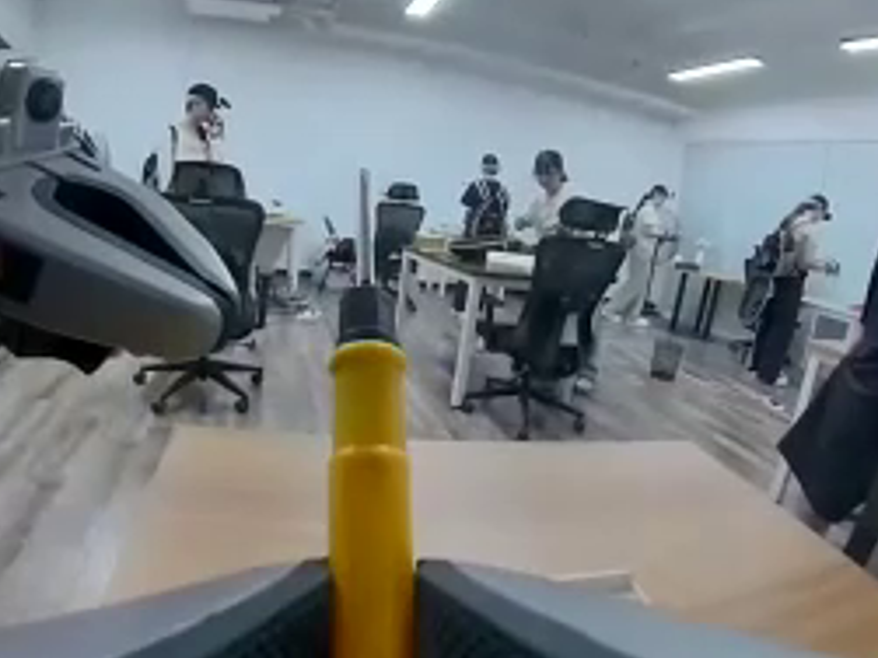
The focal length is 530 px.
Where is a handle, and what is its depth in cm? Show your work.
Pixel: (365, 551)
Endpoints: (328, 570), (416, 567)
Span in pixels = √((416 - 328)² + (570 - 567)²) = 88 px
Real span ≈ 1.8 cm
Depth = focal length · real span / span in pixels = 530 · 1.8 / 88 = 10.8 cm
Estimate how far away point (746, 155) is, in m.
4.903
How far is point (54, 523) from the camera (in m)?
1.454
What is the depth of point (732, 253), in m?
4.947
